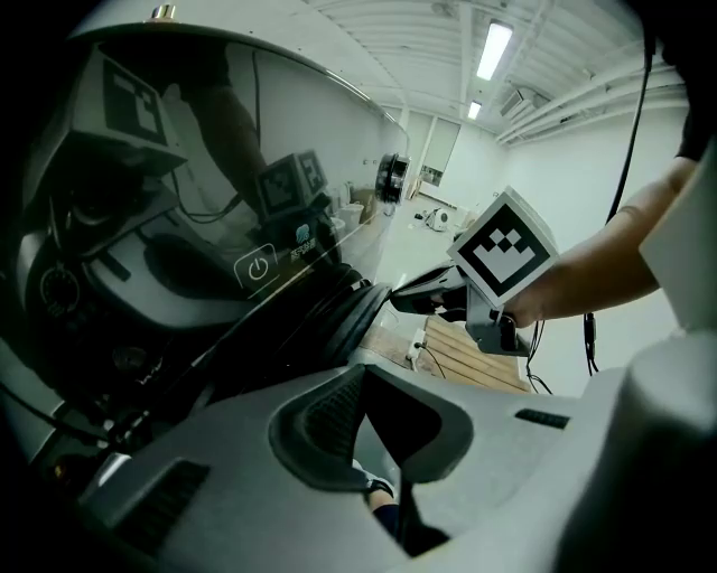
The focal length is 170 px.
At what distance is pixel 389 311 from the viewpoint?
56.61 inches

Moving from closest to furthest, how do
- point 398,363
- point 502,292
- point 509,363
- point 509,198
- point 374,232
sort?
point 509,198 → point 502,292 → point 374,232 → point 398,363 → point 509,363

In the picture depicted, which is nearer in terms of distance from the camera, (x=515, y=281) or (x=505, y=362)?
(x=515, y=281)

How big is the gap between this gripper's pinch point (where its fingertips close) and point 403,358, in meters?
0.86

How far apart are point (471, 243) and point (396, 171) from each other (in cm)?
10.9

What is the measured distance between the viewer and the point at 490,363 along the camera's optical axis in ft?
3.44

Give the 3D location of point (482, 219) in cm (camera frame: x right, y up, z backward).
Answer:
(8.6, 4.5, -9.9)

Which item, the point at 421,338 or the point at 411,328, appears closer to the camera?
the point at 421,338

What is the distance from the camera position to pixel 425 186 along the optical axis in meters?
4.85

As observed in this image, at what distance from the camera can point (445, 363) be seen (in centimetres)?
97.3

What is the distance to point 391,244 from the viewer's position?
7.415ft

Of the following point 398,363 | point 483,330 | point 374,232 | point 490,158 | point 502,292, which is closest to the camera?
point 502,292

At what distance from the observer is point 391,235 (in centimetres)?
244.8

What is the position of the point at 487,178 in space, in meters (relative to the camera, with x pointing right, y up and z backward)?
(3.658, 3.028, -3.676)

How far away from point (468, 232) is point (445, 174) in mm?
5958

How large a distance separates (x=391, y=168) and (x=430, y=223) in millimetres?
3376

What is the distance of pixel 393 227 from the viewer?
8.735ft

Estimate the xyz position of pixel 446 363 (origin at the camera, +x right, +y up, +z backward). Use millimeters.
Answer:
(566, -522, -977)

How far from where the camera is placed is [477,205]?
4.18 metres

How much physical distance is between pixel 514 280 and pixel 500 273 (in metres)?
0.01

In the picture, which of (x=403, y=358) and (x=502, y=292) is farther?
(x=403, y=358)

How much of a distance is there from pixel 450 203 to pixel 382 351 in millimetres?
5499

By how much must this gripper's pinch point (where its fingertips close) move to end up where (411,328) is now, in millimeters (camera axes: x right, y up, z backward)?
(423, -321, -1242)

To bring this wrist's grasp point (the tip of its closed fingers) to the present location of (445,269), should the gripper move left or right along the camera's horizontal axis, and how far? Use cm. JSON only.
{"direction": "right", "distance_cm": 10.2}

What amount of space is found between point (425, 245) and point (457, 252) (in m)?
2.60

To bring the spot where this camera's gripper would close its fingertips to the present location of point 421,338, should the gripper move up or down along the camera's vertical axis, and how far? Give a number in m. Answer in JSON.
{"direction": "down", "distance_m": 0.263}

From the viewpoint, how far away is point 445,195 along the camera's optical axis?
4.63 m
